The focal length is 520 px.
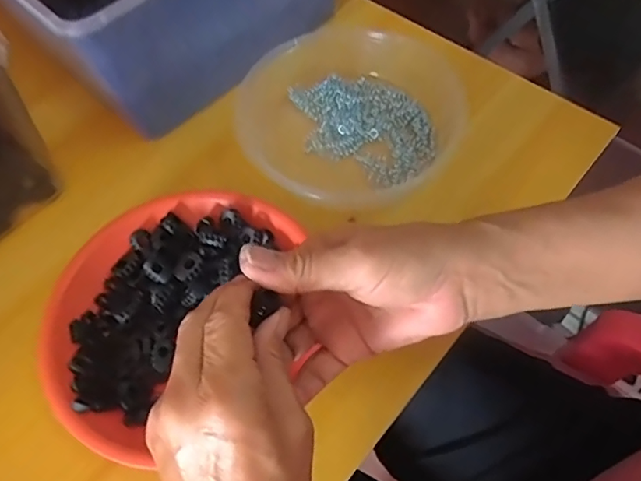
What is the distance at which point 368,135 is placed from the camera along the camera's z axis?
45.8 cm

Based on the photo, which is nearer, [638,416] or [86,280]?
[86,280]

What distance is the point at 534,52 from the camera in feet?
3.534

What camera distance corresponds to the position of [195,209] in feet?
1.346

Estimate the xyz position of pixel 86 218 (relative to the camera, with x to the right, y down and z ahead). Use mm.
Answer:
(-196, -19, 441)

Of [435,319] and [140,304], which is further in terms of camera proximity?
[140,304]

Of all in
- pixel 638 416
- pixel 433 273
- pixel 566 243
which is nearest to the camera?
pixel 433 273

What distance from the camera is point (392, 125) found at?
463 mm

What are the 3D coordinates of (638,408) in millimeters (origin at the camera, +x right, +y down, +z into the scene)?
(269, 142, 440)

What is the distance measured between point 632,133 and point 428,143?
979 millimetres

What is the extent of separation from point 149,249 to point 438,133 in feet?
0.846

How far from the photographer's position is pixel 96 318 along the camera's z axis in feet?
1.249

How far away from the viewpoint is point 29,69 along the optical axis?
0.457m

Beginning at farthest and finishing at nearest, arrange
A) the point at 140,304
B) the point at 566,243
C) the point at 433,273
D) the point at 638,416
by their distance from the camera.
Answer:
the point at 638,416 → the point at 140,304 → the point at 566,243 → the point at 433,273

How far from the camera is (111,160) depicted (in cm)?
45.8

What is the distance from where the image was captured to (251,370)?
234mm

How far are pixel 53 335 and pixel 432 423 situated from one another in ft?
1.022

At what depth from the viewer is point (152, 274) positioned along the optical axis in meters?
0.374

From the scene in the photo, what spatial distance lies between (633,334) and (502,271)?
8.18 inches

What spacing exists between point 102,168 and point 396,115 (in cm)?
26.2

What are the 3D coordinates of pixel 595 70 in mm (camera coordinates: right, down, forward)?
(583, -360, 1094)

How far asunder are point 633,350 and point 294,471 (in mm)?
317

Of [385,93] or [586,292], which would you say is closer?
[586,292]
